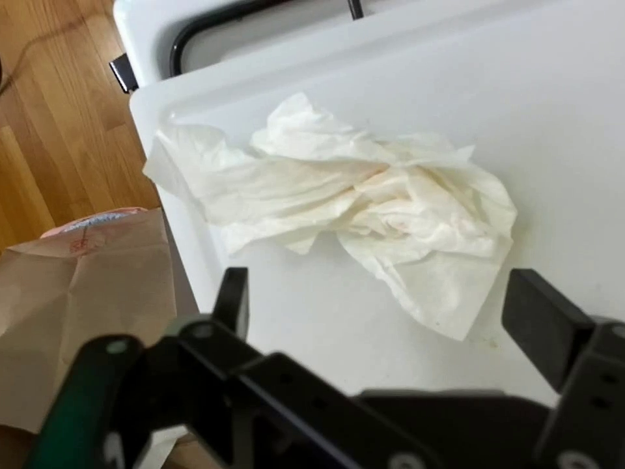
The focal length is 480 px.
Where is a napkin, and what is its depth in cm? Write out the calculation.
Position in the image: (346, 189)
Endpoints: (158, 127), (505, 258)
Size in pixels = √((505 − 158)² + (258 − 127)²) = 371 px
Physical size ≈ 18.8 cm
Distance = focal length × physical size / size in pixels = 480 × 18.8 / 371 = 24.3 cm
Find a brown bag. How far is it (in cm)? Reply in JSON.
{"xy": [79, 294], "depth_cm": 51.2}
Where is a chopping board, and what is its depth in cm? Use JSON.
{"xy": [581, 163], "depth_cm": 26.1}
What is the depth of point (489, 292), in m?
0.28
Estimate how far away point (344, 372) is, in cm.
28.5
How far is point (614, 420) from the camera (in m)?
0.08
